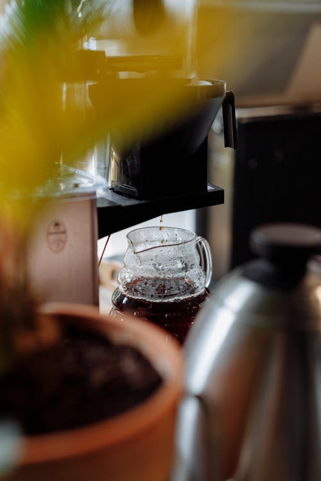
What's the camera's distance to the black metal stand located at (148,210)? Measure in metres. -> About 1.026 m
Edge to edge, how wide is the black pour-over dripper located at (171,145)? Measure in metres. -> About 0.166 m
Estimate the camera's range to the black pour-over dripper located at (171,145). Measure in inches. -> About 39.8 in
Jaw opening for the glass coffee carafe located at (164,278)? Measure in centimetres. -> About 11.5 cm
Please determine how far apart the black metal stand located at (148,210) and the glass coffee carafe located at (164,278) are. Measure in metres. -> About 0.095 m
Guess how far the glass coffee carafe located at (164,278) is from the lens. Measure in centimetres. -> About 107.6 cm
